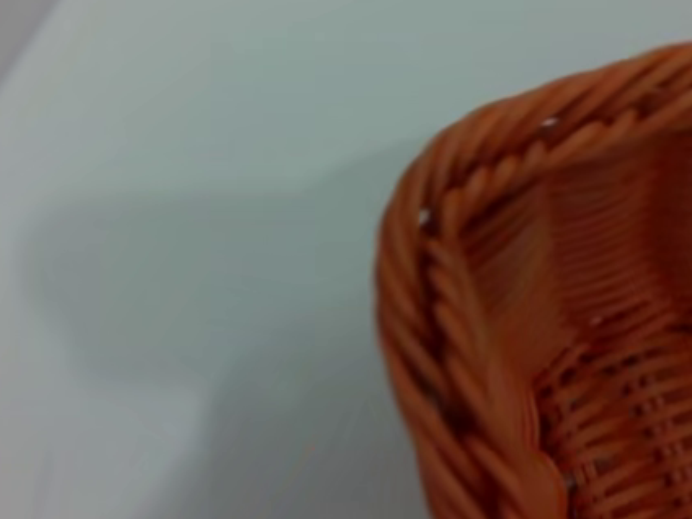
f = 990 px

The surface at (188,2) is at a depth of 0.299 m.
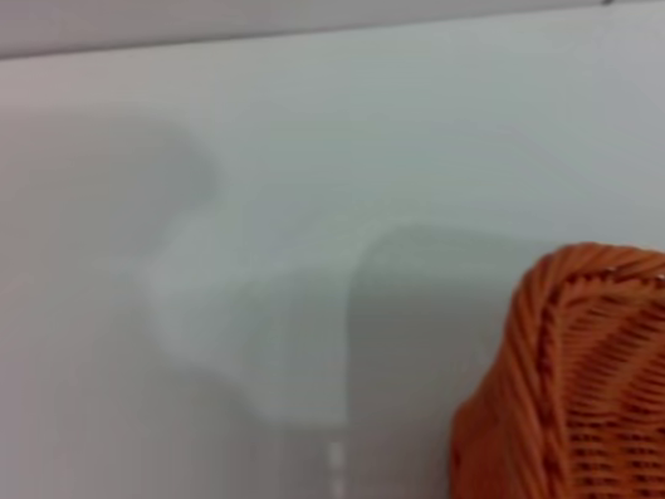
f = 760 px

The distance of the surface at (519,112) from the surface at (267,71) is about 0.121 m.
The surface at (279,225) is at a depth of 0.319 m.
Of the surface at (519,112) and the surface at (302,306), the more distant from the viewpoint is the surface at (519,112).
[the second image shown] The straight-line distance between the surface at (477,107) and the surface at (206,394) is 0.179 m.
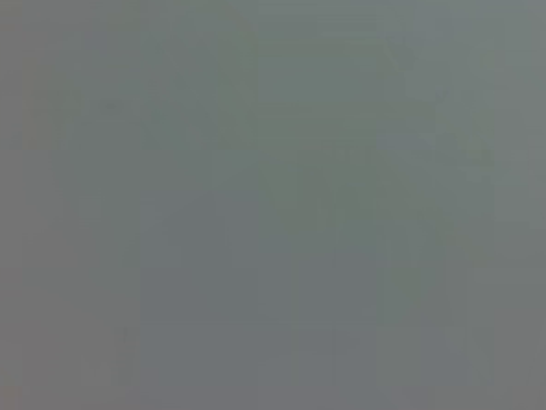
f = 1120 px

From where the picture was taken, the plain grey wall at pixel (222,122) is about 0.323 m away.
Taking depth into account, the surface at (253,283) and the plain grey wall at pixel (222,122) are 0.050 m apart.
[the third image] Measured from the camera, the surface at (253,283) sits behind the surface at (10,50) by 0.048 m.
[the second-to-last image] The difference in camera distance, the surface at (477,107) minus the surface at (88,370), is 0.062 m.
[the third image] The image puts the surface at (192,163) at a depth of 0.320 m.
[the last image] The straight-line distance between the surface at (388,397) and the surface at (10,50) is 0.168 m.
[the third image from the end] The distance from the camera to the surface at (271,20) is 0.293 m.
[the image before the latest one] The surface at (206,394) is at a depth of 0.302 m.
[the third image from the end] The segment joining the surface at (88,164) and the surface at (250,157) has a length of 0.049 m.
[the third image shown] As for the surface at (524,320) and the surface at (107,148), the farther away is the surface at (524,320).
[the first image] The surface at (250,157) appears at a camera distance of 0.285 m.
